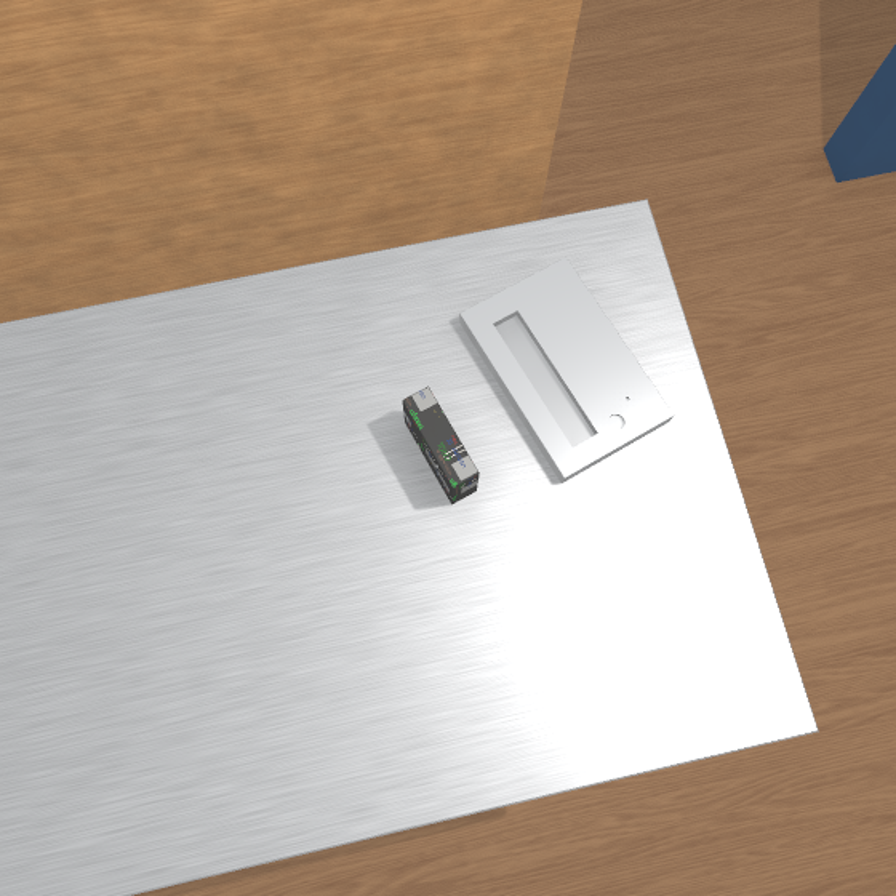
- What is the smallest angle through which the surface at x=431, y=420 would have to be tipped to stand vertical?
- 90 deg
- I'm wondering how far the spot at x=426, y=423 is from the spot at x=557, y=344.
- 18.5 centimeters
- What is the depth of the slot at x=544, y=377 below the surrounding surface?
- 1.3 centimeters
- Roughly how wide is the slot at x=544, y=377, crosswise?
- 3.2 centimeters
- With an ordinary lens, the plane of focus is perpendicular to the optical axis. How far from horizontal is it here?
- 16 deg
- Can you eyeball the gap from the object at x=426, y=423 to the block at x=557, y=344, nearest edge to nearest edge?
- 8.1 centimeters
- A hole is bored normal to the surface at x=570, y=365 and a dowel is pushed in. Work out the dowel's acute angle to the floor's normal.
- 0 deg
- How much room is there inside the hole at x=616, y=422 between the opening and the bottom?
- 0.4 centimeters
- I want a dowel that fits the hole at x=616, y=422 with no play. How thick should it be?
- 1.8 centimeters
